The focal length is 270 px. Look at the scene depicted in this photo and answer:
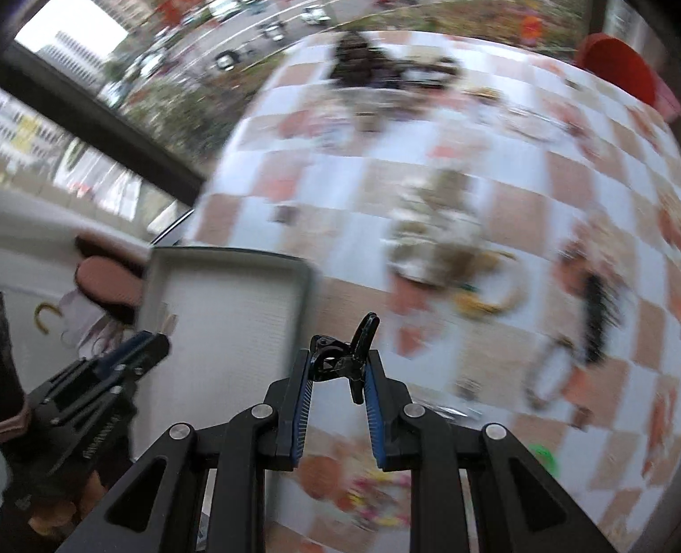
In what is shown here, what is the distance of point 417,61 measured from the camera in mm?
280

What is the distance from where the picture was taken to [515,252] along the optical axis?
0.659 feet

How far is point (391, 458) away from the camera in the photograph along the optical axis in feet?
0.196

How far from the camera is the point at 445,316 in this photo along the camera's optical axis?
20.7cm

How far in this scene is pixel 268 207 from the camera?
0.282 metres

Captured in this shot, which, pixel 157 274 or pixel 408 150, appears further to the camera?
pixel 157 274

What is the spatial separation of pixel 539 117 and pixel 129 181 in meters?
3.395

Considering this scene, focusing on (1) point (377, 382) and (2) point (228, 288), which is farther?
(2) point (228, 288)

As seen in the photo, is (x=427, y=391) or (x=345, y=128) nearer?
(x=427, y=391)

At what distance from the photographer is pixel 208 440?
0.062 metres

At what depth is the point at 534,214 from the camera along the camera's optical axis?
0.664ft

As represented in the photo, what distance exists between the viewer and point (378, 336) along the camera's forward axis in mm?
219

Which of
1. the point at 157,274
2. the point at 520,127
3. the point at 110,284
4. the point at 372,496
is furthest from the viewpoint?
the point at 110,284

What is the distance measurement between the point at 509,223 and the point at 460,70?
0.240m

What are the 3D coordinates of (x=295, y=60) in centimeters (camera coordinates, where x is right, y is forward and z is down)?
(-7.5, 35.8, -37.3)

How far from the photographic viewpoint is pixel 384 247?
9.30 inches

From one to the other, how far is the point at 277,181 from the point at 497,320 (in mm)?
260

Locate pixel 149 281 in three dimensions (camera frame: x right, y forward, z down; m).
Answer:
(-0.233, 0.276, 0.004)

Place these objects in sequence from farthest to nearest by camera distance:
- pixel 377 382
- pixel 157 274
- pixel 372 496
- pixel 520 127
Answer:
pixel 157 274
pixel 520 127
pixel 372 496
pixel 377 382

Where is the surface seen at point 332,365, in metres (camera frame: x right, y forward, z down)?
(-0.003, 0.116, 0.039)

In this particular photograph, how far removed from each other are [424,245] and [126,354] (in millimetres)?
236

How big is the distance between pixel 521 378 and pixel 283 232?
0.842ft

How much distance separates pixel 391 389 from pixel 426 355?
0.129 m
